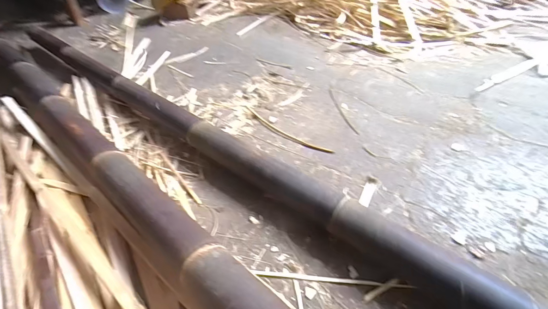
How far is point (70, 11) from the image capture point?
1.830 metres

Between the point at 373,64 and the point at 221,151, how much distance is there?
0.806m

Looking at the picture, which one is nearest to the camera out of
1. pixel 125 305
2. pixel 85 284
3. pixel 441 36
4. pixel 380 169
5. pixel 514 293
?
pixel 514 293

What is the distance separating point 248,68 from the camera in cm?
132.5

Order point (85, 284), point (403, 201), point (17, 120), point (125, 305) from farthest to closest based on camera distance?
point (17, 120) → point (403, 201) → point (85, 284) → point (125, 305)

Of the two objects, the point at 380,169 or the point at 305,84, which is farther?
the point at 305,84

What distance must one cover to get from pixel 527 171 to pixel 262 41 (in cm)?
117.7

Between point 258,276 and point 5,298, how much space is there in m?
0.487

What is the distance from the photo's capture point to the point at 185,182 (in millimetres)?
854

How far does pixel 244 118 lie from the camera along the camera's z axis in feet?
3.510

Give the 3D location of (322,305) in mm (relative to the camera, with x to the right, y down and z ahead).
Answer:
(97, 300, 607)

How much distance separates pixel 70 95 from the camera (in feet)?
3.851

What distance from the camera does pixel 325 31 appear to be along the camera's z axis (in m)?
1.509

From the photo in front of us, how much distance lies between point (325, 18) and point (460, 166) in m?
1.067

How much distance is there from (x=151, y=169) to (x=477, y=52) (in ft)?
4.331

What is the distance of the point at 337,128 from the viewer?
0.981 metres

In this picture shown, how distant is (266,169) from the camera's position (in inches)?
29.47

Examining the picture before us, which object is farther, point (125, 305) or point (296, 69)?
point (296, 69)

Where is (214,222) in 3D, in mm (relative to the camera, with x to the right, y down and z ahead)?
(-148, 170, 757)

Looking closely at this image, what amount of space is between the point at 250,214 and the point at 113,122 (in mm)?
644

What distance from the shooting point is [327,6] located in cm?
156.9

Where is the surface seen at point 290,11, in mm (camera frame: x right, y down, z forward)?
(93, -783, 1670)

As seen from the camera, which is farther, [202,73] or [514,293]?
[202,73]
